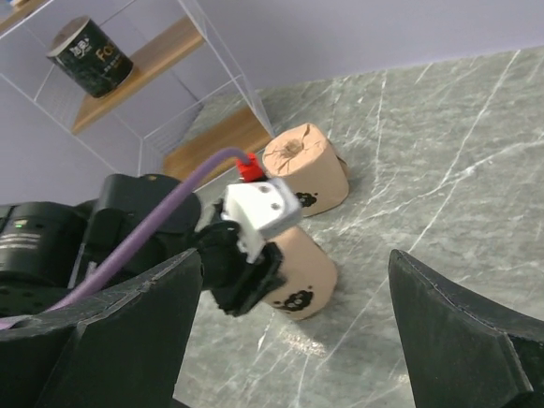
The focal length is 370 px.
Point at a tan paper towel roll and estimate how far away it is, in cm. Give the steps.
Pixel: (301, 156)
Edges: (281, 134), (336, 205)
Span in pixels = √((336 - 281)² + (205 - 134)²) = 90 px
True span ≈ 14.5 cm
Depth = focal length × true span / span in pixels = 370 × 14.5 / 90 = 59.6 cm
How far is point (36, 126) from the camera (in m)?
0.73
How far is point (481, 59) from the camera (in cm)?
65.9
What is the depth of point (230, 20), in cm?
82.6
